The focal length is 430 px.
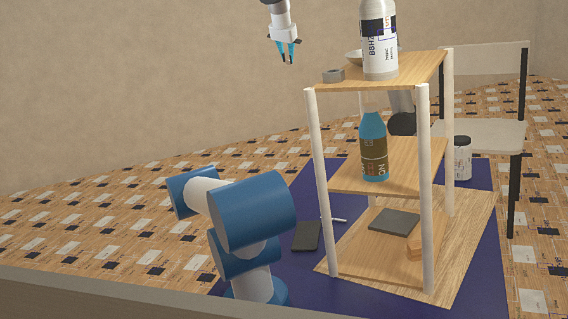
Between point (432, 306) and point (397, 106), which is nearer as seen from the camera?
point (432, 306)

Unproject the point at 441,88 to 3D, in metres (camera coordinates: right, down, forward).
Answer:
(0.839, -0.380, 2.278)

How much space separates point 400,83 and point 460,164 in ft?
2.078

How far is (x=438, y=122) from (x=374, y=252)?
1.485 m

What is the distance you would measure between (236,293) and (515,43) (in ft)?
6.114

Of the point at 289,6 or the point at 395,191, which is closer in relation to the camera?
the point at 395,191

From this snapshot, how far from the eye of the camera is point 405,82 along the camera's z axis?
0.751 metres

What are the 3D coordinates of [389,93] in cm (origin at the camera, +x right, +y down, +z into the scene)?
(32.0, -19.9, 129.9)

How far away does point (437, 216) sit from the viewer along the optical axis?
1.127 metres

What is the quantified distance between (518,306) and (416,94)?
1319mm

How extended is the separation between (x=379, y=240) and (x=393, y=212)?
12.4 centimetres

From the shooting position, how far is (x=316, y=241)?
110.5 cm

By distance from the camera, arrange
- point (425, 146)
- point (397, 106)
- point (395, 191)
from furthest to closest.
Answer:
point (397, 106)
point (395, 191)
point (425, 146)

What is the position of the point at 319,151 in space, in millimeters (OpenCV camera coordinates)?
(72, -16, 858)

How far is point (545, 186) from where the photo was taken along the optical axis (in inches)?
95.05

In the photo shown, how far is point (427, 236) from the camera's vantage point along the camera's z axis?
2.694 feet

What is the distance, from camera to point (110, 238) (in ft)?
8.632

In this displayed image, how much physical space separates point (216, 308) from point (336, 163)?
1.243m

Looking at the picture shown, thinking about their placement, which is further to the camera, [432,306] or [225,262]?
[432,306]

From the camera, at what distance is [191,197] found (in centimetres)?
91.9

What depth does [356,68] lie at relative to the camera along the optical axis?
93.3 centimetres

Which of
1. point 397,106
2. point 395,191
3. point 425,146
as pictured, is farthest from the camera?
point 397,106

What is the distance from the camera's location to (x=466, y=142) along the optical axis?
124.8cm
